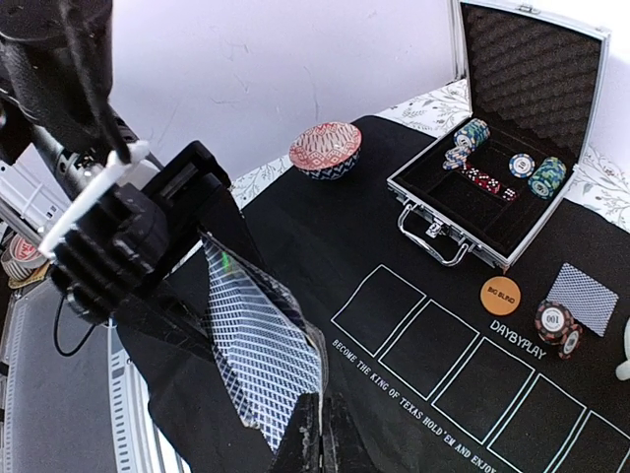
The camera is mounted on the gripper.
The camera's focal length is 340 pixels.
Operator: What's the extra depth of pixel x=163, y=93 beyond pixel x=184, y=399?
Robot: 15.5 centimeters
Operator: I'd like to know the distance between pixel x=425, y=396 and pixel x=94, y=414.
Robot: 47.6 centimeters
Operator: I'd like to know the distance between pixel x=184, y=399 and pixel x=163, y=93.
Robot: 48.8 centimeters
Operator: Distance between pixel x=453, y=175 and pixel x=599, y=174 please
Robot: 25.4 centimeters
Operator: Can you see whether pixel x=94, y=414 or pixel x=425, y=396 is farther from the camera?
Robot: pixel x=94, y=414
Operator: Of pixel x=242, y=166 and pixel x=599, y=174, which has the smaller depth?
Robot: pixel x=599, y=174
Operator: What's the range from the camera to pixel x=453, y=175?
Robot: 45.2 centimeters
